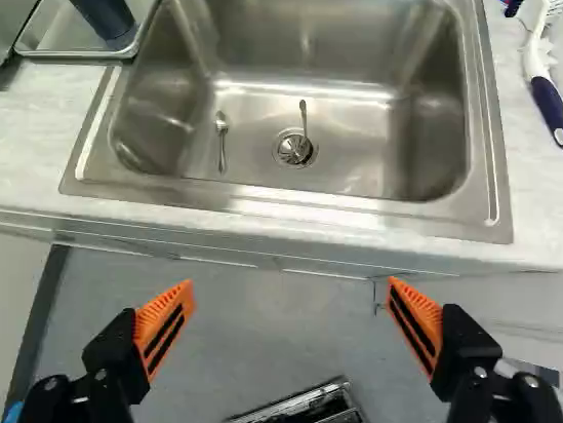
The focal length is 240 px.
Taking the spot at pixel <550, 115> as the reference, the metal tray @ <73, 51> is farther away by 9.9 centimetres.
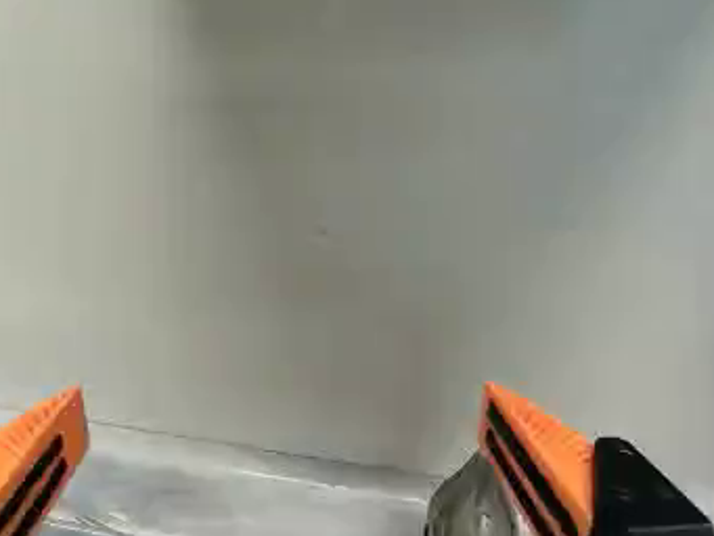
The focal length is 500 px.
Taking the spot at pixel <350, 40> as the reference, the spot at pixel <562, 331> is farther away by 6.9 centimetres.
